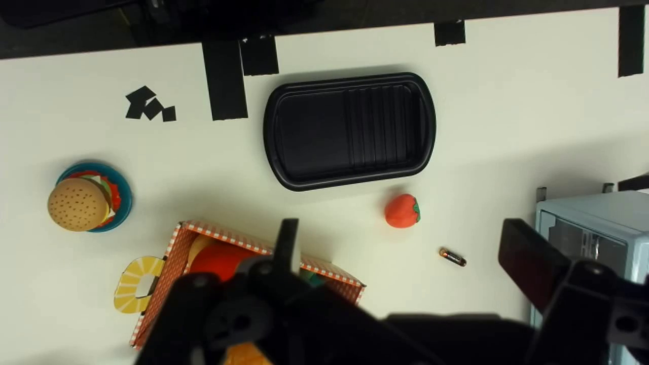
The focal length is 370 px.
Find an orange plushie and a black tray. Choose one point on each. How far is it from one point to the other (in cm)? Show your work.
Orange plushie: at (401, 211), depth ≈ 56.3 cm
Black tray: at (314, 135), depth ≈ 54.9 cm
Difference across the image ≈ 17.4 cm
Depth difference = 56.3 - 54.9 = 1.4 cm
Straight-line distance = √(difference across the image² + depth difference²) = √(17.4² + 1.4²) = 17.5 cm
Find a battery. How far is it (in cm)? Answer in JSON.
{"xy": [453, 257], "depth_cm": 63.8}
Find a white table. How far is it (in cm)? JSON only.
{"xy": [507, 126], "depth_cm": 60.4}
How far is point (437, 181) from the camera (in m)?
0.605
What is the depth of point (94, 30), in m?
1.113
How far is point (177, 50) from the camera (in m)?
0.510
